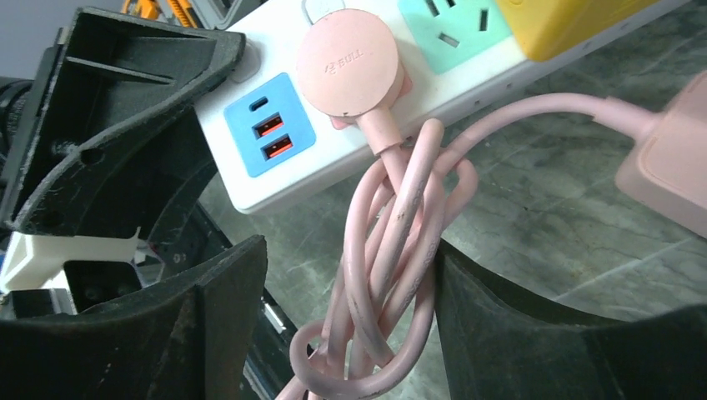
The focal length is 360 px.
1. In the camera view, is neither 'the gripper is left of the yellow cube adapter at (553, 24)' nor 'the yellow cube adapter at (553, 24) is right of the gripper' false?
yes
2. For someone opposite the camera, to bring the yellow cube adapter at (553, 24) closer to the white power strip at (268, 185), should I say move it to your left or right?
right
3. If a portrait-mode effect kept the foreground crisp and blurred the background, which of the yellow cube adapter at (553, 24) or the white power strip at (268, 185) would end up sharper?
the yellow cube adapter
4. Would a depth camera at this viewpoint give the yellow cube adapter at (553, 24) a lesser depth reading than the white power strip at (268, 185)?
yes
